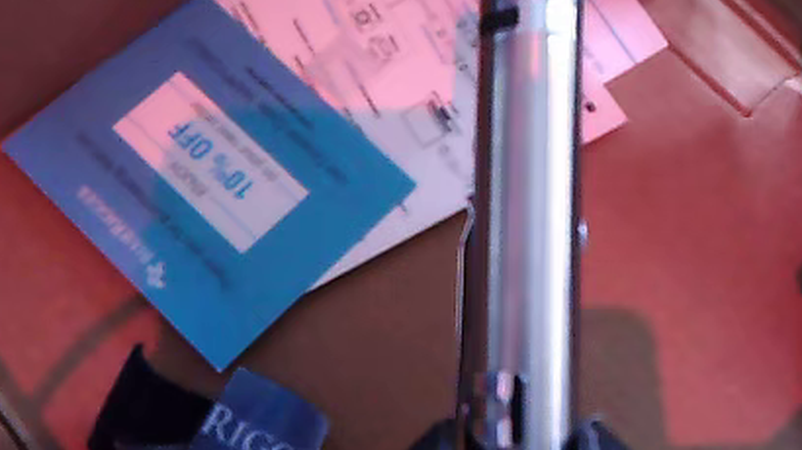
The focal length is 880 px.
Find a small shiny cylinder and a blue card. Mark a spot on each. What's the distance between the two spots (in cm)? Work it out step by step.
Small shiny cylinder: pixel (521, 274), depth ≈ 12.6 cm
Blue card: pixel (194, 159), depth ≈ 21.3 cm
Gap in the image plane ≈ 8.0 cm
Depth gap = 21.3 − 12.6 = 8.7 cm
Total distance = √(gap in the image plane² + depth gap²) = √(8.0² + 8.7²) = 11.8 cm
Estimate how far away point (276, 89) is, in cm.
21.9
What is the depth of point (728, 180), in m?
0.215
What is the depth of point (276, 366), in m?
0.202
